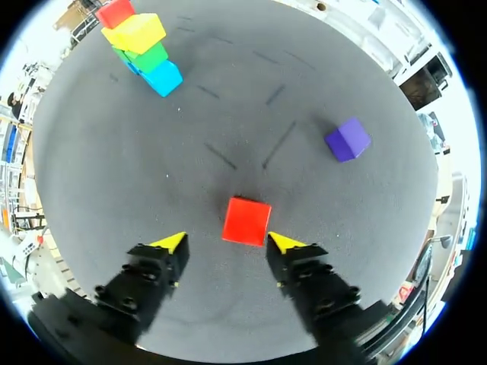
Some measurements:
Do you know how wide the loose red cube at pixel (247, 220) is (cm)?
2.9 cm
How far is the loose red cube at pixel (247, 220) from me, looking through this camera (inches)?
4.1 in
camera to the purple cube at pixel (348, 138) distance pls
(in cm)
10.7 cm
